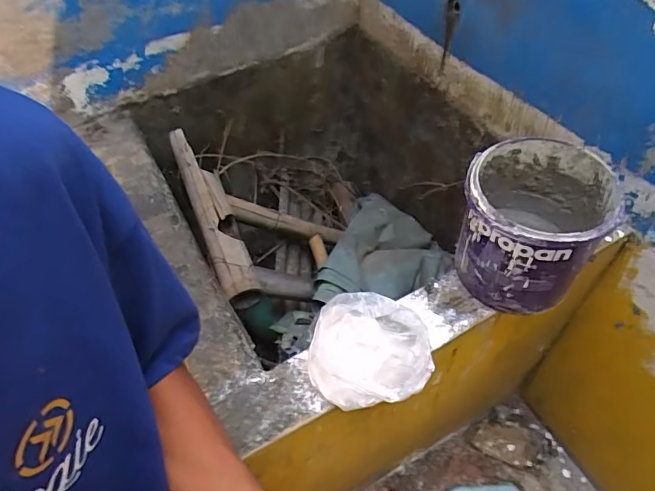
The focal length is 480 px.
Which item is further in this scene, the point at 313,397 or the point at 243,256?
the point at 243,256

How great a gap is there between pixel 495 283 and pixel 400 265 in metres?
0.446

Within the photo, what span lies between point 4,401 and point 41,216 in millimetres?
90

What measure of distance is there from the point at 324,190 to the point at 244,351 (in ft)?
3.076

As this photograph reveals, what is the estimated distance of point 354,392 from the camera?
60.1 cm

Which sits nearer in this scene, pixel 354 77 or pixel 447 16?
pixel 447 16

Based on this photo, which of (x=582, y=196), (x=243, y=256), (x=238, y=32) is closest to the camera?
(x=582, y=196)

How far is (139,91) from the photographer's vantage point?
1.084 m

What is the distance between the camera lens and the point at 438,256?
3.888ft

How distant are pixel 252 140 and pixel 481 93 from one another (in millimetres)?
646

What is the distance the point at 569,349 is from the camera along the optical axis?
105.1 centimetres

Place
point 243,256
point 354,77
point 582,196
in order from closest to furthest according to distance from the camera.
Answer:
point 582,196 → point 243,256 → point 354,77

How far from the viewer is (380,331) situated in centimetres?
66.2

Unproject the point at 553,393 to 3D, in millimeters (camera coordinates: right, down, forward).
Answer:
(553, 363, 1172)

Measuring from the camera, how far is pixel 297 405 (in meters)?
0.641

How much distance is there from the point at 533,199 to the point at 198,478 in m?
0.609

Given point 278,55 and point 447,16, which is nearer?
point 447,16

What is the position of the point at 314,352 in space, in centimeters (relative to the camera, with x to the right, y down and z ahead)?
(-1.6, 13.7, 61.0)

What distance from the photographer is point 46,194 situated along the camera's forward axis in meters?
0.226

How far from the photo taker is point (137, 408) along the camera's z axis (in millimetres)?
338

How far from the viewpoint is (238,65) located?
1.151 metres

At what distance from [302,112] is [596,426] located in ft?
3.539

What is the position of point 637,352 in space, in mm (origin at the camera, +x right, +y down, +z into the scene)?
(572, 198, 884)
